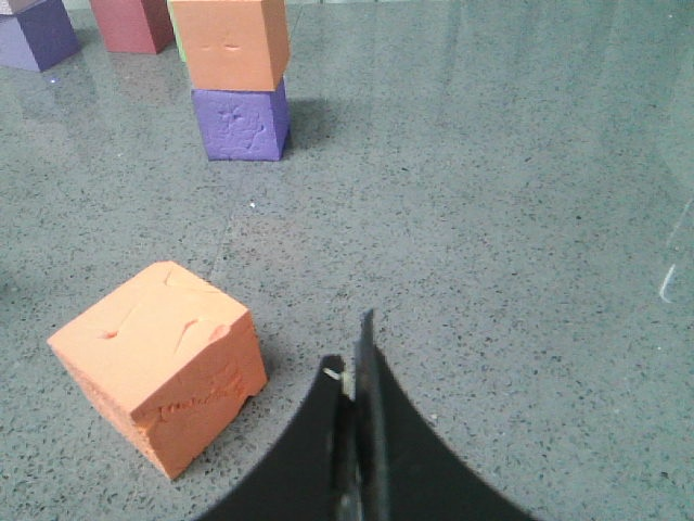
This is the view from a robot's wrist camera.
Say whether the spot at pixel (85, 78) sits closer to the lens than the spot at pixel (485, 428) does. No
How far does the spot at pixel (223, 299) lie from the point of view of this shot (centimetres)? 24.1 cm
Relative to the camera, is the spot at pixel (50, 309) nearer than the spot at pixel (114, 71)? Yes
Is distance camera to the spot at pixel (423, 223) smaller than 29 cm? No
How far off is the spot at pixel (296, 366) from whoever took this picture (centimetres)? 28.4 cm
